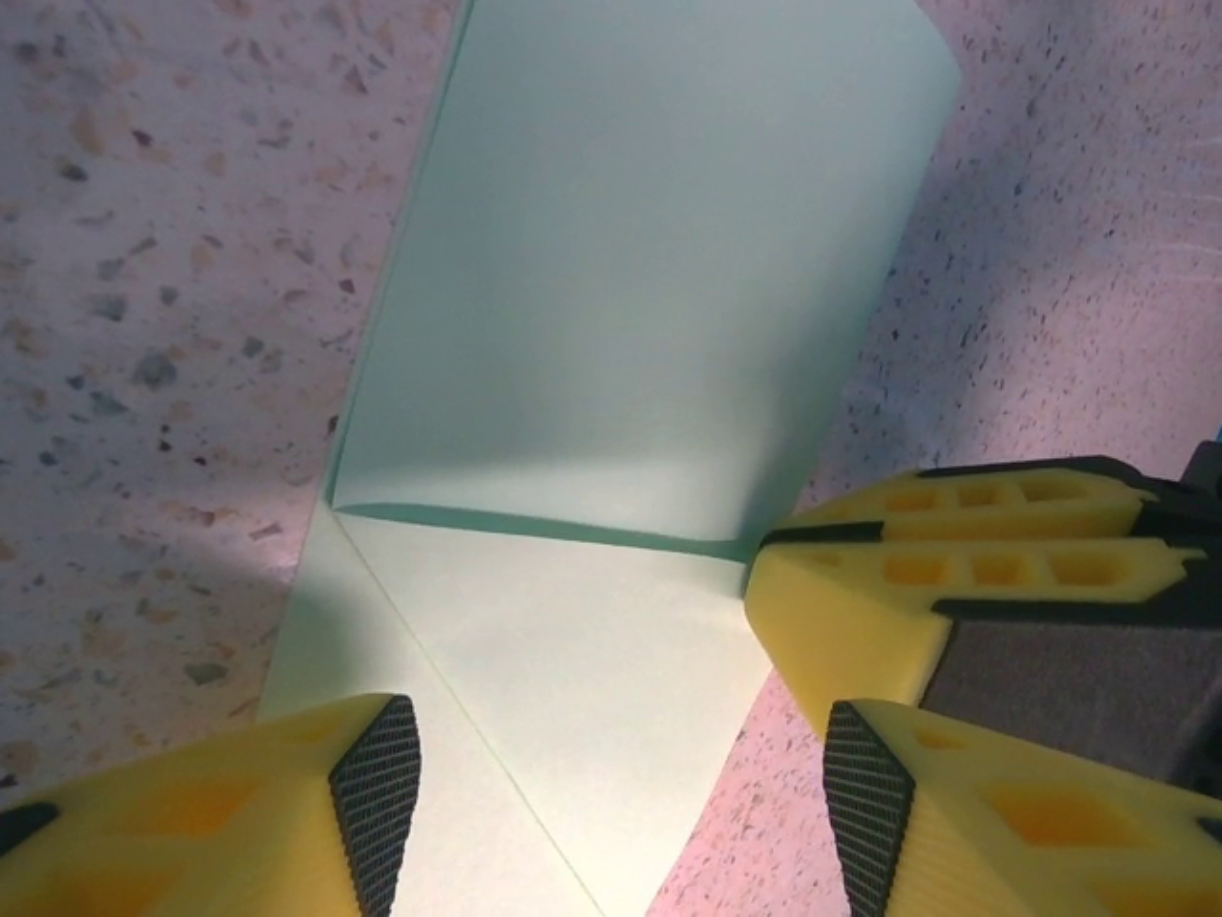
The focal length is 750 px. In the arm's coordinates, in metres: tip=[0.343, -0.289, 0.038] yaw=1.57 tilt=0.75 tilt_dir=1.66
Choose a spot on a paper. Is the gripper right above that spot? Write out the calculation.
Paper: at (663, 191)
Where the gripper would land: (499, 632)
Gap right in the image ~ 0.032 m
Gap up in the image ~ 0.061 m
Image right, in the arm's axes = (cos(yaw), sin(yaw)) = (cos(1.57), sin(1.57)) = (0.001, 1.000)
Image up, in the arm's axes = (-sin(yaw), cos(yaw)) = (-1.000, 0.001)
Move = gap right * image right + gap up * image up = 0.032 * (0.001, 1.000) + 0.061 * (-1.000, 0.001) = (-0.061, 0.032) m
Goal = tip + move = (0.343, -0.289) + (-0.061, 0.032) = (0.282, -0.257) m
Length of the move = sqrt((-0.061)**2 + 0.032**2) = 0.069 m
Lined up (within 0.02 m)? 0.069 >= 0.02, so no
